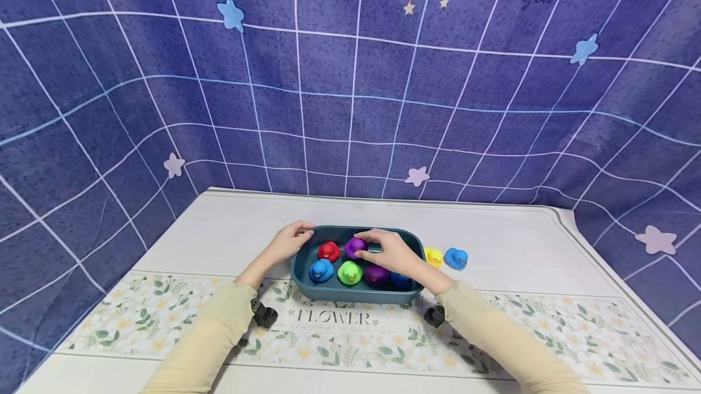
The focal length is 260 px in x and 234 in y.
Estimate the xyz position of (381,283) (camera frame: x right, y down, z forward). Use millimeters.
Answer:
(47, 183, 498)

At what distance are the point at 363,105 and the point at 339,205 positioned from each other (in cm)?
28.8

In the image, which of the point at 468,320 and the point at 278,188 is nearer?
the point at 468,320

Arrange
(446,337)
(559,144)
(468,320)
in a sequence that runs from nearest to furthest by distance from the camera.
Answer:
(468,320), (446,337), (559,144)

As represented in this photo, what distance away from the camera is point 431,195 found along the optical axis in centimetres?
72.2

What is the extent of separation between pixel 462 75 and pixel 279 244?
0.474 metres

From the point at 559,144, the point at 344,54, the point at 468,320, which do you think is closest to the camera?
the point at 468,320

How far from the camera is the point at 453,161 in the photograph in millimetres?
631

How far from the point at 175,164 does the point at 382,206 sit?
1.717 feet

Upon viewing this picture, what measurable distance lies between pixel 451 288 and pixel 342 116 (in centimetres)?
41.3

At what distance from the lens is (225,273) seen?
0.517 meters

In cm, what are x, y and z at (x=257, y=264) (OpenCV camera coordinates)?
(-16.6, 12.4, 43.3)

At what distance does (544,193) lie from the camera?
2.317ft

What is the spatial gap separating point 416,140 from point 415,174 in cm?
10.6

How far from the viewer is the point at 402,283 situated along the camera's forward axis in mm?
499

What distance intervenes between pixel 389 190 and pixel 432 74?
1.096 ft

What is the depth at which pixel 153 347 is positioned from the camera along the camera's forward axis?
0.401 m

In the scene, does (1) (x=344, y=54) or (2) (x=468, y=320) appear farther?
(1) (x=344, y=54)

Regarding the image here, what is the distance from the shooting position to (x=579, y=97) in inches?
20.93

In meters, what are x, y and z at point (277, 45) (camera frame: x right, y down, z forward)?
(-0.139, -0.293, 0.455)

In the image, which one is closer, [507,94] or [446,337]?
[446,337]

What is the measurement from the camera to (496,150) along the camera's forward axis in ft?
1.948

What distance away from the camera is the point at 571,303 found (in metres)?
0.494
